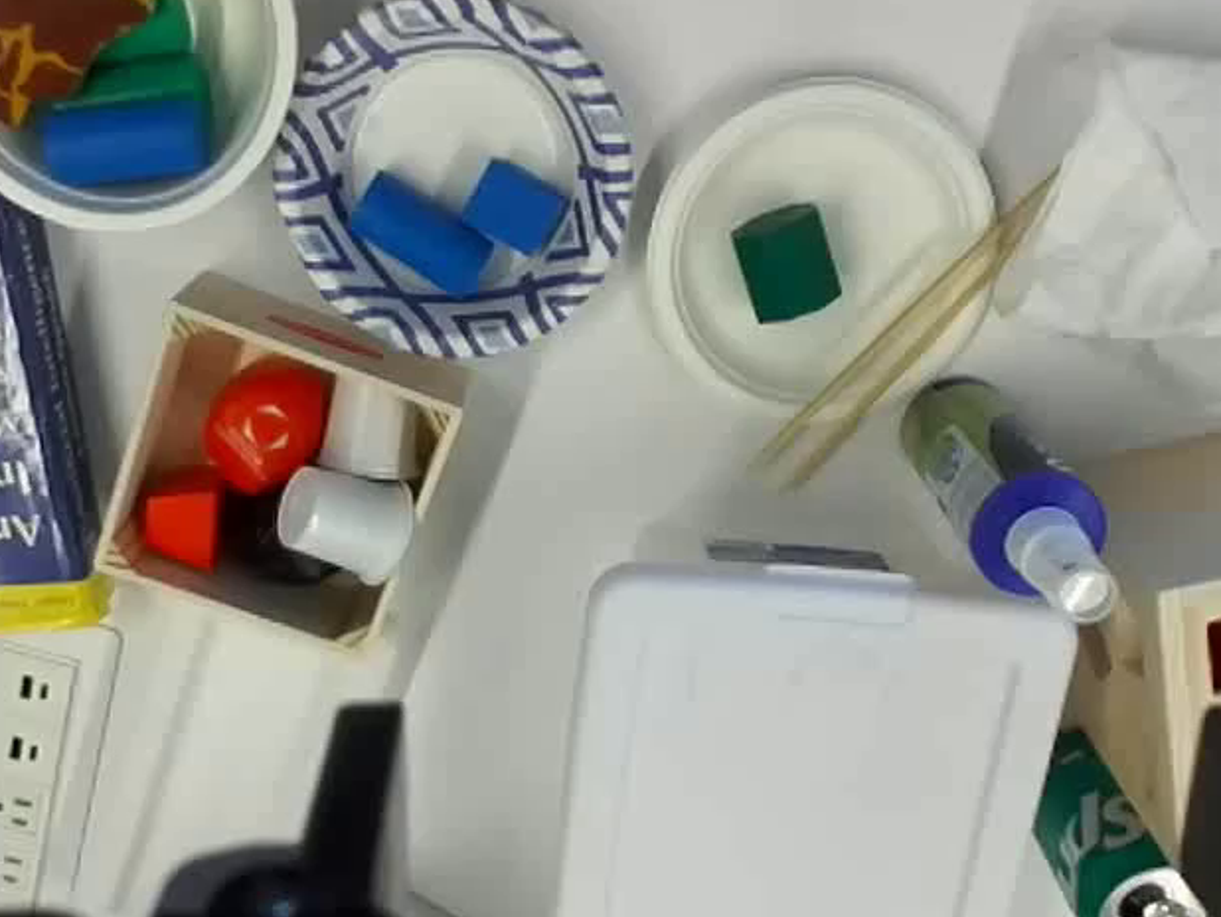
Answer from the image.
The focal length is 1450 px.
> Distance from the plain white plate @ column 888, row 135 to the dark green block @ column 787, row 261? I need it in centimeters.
~7 cm.
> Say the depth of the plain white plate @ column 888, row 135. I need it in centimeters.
~63 cm.
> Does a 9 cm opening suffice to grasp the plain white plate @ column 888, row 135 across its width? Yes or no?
No.
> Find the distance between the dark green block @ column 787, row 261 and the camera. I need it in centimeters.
~63 cm.
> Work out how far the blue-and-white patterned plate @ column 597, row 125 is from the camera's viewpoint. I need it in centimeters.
~61 cm.
